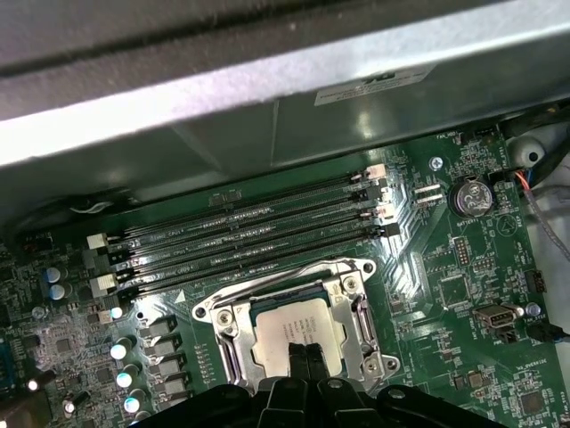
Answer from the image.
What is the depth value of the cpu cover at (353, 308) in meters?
0.189
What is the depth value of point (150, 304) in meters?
0.188
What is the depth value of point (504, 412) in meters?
0.200
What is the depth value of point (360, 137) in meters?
0.164
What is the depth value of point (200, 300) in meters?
0.189
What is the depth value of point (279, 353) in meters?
0.185
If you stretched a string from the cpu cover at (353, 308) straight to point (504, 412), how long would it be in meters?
0.110
